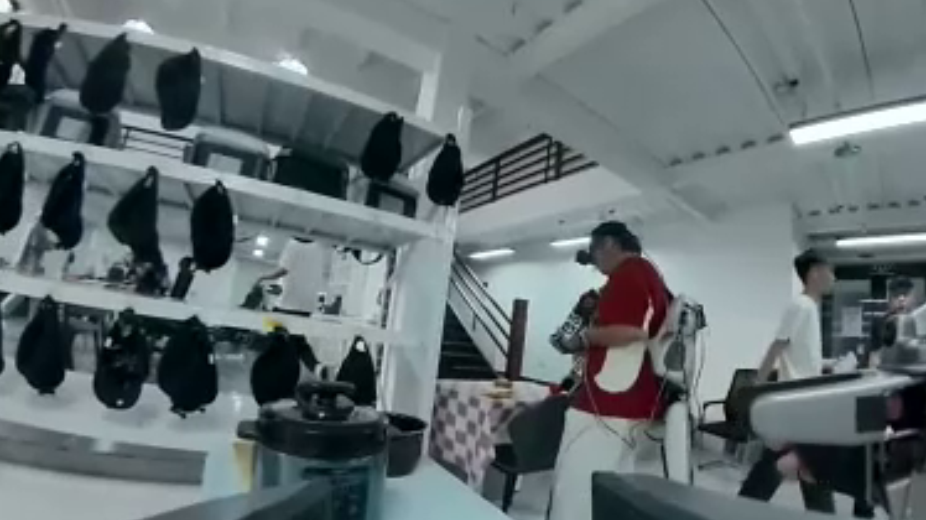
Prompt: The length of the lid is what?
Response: 22.3 cm

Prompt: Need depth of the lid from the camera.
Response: 57.5 cm

